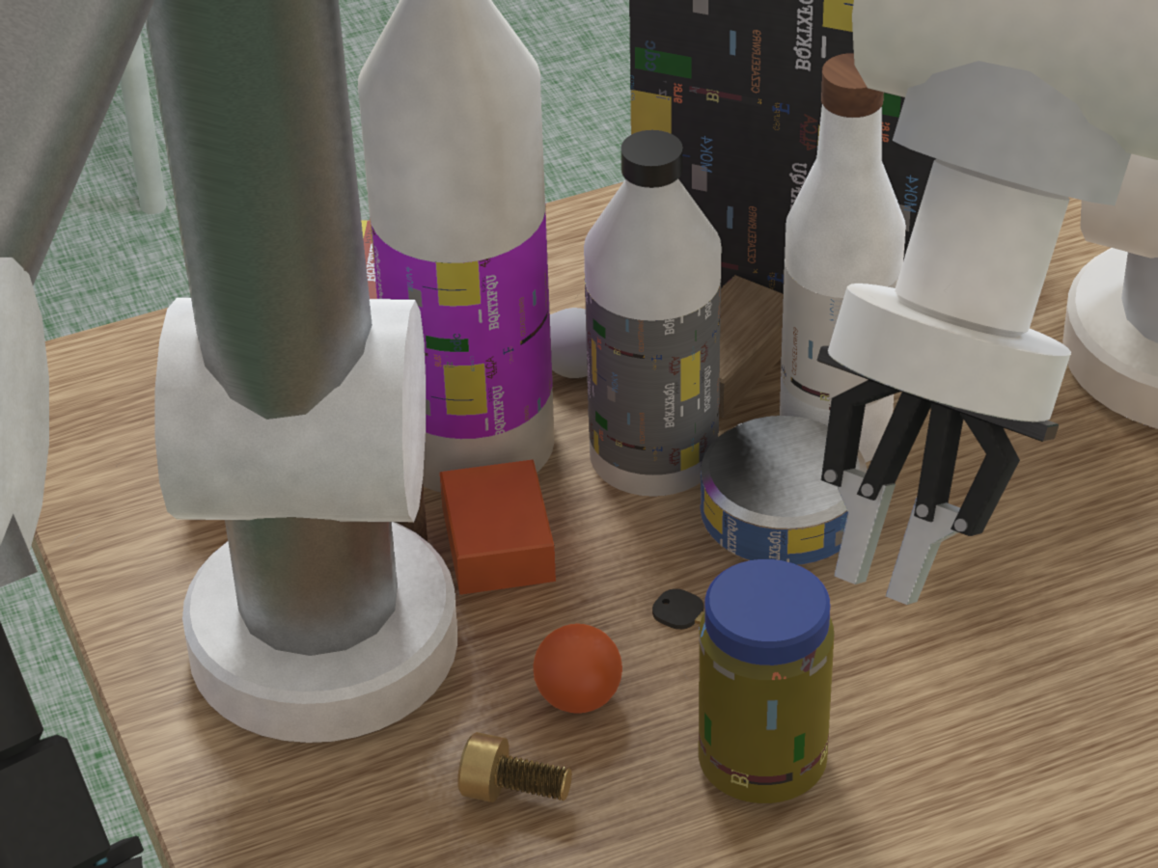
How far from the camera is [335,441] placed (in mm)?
1208

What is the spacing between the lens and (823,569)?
139.5 cm

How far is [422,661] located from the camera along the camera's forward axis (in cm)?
131.0

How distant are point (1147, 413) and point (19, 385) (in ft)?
2.453

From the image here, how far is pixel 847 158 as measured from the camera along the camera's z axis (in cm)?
133.7

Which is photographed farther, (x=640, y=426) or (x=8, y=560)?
(x=640, y=426)

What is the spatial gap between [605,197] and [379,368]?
45.2 centimetres

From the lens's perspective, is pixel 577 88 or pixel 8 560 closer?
pixel 8 560

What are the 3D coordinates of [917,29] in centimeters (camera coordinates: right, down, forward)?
(11.4, -13.6, 92.4)

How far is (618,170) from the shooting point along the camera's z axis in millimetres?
2975

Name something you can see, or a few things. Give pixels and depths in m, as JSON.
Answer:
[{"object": "can", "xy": [772, 492], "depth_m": 1.387}, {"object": "ball", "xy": [577, 668], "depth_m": 1.296}]

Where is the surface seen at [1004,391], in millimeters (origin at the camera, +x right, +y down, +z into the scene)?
(145, -15, 940)

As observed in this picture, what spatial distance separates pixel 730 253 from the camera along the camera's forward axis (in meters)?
1.526

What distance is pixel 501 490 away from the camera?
1.405 metres

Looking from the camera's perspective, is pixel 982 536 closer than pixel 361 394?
No

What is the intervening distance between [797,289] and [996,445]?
17.11 inches

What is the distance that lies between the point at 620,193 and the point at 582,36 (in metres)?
1.855

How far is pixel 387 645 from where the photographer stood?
1.313m
